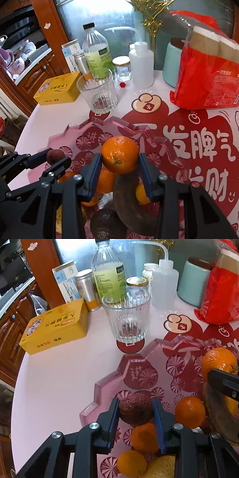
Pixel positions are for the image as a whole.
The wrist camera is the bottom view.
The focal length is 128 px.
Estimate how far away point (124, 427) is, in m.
0.148
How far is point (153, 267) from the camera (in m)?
0.217
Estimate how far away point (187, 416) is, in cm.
14.0
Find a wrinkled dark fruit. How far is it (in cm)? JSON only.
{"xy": [136, 412], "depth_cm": 10.4}
